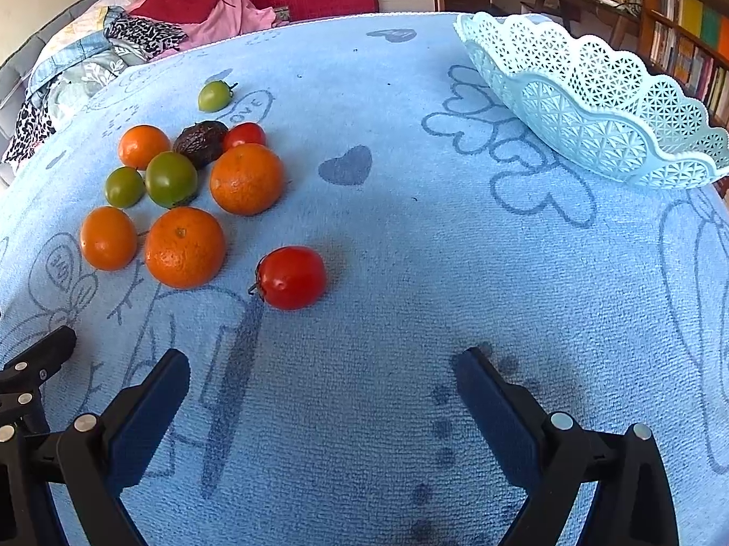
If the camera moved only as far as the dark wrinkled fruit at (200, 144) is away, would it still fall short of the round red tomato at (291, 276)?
no
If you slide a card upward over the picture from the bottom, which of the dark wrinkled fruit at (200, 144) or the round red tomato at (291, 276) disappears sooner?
the round red tomato
